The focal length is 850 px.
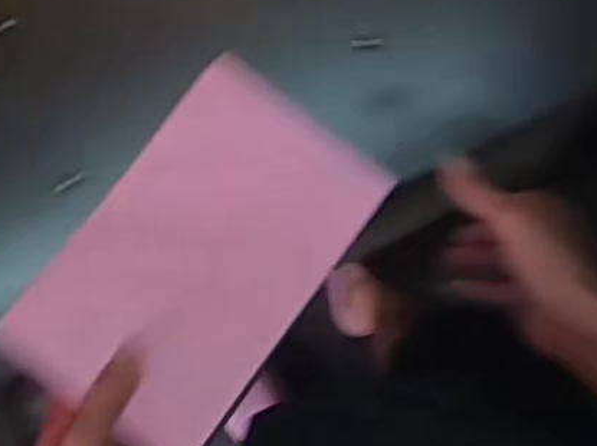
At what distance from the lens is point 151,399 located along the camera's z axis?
18.95 inches

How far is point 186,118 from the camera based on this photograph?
0.525m

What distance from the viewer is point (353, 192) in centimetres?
52.4

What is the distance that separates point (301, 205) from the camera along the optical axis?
0.523 m

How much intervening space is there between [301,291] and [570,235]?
19.6 cm

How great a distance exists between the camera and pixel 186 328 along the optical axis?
500 mm

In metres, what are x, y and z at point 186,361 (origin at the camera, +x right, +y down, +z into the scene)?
(-0.065, 0.080, 0.493)

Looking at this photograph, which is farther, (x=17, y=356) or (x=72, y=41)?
(x=72, y=41)

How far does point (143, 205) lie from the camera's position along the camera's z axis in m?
0.514

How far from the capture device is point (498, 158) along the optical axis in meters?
0.634

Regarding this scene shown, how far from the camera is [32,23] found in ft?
2.045

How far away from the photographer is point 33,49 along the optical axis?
627 millimetres

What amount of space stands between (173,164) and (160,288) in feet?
0.251

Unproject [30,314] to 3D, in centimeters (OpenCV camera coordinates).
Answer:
(-15.4, 5.3, 48.9)

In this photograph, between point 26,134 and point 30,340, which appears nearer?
point 30,340

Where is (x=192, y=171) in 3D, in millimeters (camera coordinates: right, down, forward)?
(-66, -32, 521)

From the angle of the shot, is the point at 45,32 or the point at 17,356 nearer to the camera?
the point at 17,356

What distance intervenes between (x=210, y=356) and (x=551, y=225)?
0.249 metres

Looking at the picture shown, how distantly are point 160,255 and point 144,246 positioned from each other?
0.011 metres

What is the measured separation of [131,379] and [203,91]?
0.181 m

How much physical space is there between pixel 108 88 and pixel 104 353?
253mm
